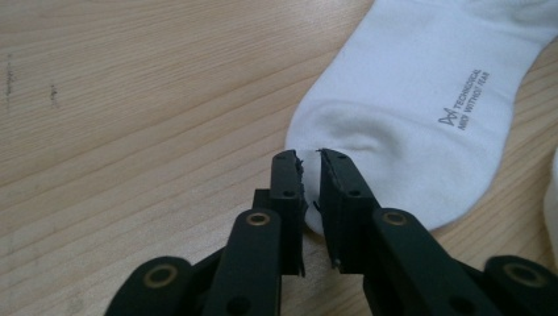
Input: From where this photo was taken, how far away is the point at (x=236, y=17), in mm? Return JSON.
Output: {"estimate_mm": 160}
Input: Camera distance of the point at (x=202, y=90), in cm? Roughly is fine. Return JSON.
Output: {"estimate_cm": 14}
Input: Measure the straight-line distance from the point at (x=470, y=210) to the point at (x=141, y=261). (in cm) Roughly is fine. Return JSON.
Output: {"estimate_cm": 13}
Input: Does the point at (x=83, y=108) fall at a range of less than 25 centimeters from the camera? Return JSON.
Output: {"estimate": true}
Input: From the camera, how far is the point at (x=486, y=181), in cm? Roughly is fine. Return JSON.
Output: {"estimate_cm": 11}
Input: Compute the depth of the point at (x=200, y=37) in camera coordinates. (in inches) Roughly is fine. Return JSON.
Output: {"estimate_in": 6}
